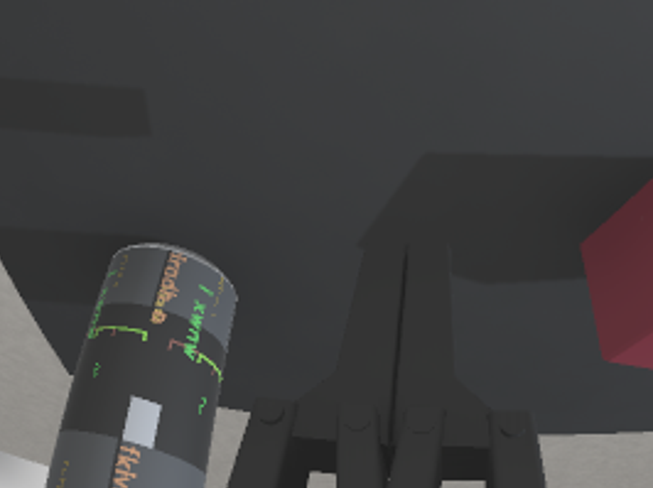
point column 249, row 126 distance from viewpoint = 17.2 centimetres
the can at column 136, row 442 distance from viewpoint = 17.8 centimetres
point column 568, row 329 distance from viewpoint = 24.9 centimetres
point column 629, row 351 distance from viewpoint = 16.4 centimetres
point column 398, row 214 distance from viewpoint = 19.6 centimetres
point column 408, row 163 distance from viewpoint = 17.6 centimetres
